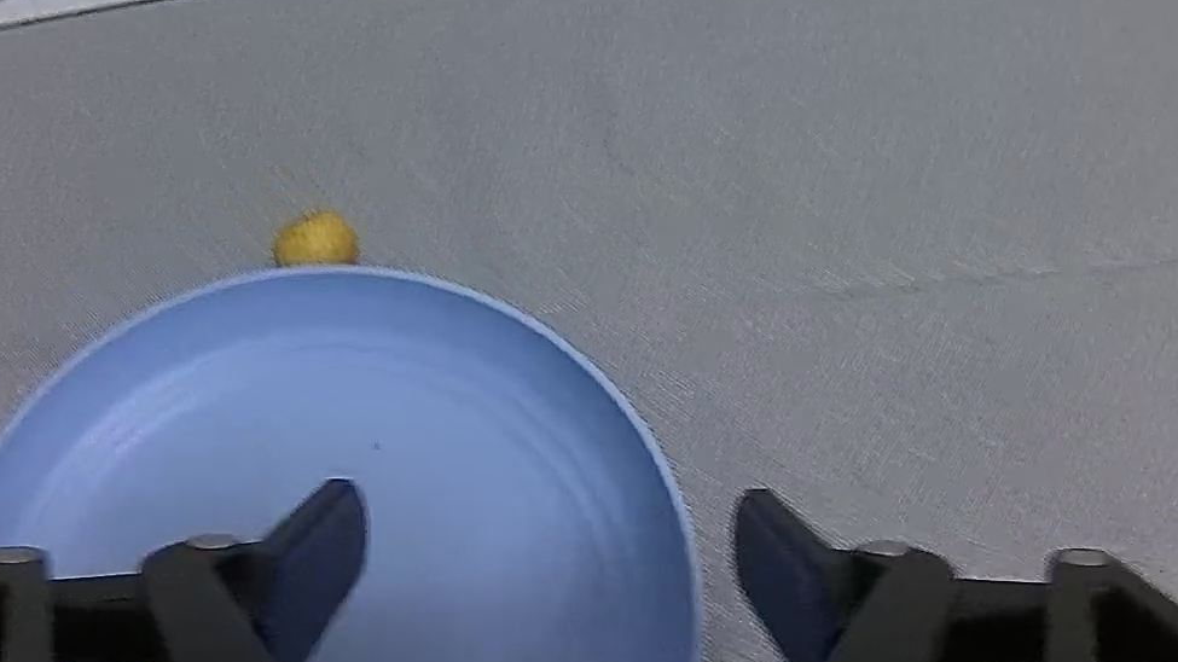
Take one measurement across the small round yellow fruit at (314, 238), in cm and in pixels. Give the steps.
Real size ≈ 2.7 cm
Endpoints: (275, 240), (356, 236)
Apparent size = √((356 − 275)² + (240 − 236)²) = 81 px
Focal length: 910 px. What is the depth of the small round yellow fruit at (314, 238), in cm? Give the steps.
Distance from the camera = focal length × real size ÷ apparent size = 910 × 2.7 ÷ 81 = 30.3 cm
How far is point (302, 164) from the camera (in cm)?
33.2
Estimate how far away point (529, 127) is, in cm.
33.9
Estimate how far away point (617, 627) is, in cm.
21.7
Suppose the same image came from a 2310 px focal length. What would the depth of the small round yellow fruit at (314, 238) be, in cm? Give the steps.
Distance from the camera = focal length × real size ÷ apparent size = 2310 × 2.7 ÷ 81 = 77.0 cm
